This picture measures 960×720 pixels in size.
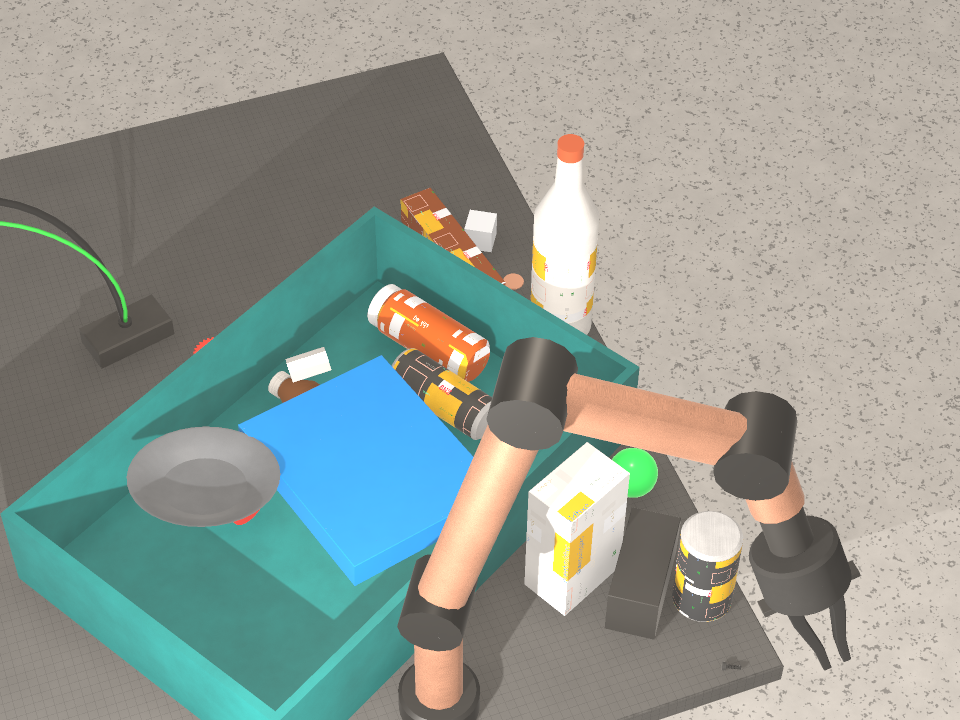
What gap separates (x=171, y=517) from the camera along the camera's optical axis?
2.14 m

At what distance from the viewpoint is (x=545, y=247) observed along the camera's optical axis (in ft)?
7.69

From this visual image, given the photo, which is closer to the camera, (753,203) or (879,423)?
(879,423)

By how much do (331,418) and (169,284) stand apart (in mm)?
373

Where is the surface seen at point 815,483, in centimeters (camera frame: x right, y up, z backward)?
(57.8, -21.3, -347.8)

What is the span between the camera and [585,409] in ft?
5.58

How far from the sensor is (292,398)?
2287 millimetres

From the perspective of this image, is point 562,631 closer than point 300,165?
Yes

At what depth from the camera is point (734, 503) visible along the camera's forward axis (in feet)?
11.32

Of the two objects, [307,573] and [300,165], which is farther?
[300,165]

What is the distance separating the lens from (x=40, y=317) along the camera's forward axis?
2485 millimetres

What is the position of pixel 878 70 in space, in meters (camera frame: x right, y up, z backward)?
(0.826, 0.600, -4.180)

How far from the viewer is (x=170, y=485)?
219.8cm

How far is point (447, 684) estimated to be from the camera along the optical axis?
2054 millimetres

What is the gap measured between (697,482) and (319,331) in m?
1.18

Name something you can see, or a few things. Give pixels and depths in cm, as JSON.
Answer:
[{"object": "jar", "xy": [428, 331], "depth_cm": 239.7}, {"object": "can", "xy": [707, 566], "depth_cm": 211.9}]

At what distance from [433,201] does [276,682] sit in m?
0.70

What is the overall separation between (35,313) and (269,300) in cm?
33.7
